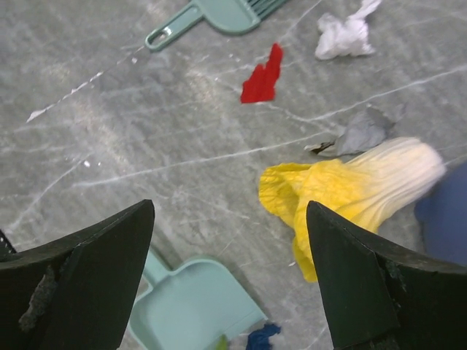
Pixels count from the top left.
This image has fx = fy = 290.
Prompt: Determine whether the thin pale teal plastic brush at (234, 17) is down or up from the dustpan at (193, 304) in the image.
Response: Up.

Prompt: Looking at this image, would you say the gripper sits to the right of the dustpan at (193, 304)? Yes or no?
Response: Yes.

